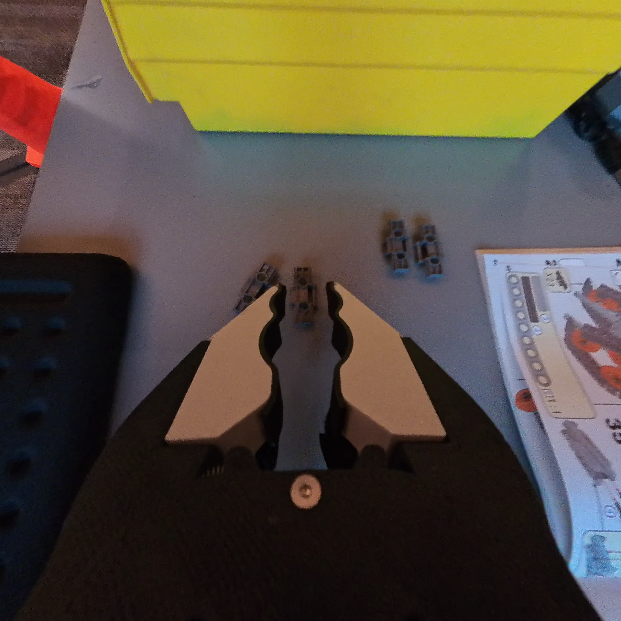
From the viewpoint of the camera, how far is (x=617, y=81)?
0.183 meters

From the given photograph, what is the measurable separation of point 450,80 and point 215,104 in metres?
0.151

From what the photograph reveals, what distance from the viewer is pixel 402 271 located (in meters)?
0.173

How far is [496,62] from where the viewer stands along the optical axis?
0.149m

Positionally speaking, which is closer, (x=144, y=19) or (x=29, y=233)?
(x=144, y=19)

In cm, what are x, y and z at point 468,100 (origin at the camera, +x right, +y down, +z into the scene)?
(10.5, -13.9, 17.3)

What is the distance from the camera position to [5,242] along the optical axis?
92.3 centimetres

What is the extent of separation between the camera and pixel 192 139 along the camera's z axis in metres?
0.198

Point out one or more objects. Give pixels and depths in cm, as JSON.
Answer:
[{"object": "open instruction booklet", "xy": [551, 353], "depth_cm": 15.9}]

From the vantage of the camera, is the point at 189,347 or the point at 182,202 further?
the point at 182,202

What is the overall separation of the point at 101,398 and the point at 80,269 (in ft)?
0.245

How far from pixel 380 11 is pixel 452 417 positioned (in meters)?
0.183

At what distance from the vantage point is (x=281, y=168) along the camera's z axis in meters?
0.194

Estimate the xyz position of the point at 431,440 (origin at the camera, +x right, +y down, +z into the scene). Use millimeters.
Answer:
(29, 32, 63)

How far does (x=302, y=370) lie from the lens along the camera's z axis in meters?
0.159

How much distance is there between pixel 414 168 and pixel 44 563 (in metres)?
0.307

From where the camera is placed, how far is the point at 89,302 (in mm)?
147

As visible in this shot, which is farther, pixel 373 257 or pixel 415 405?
pixel 373 257
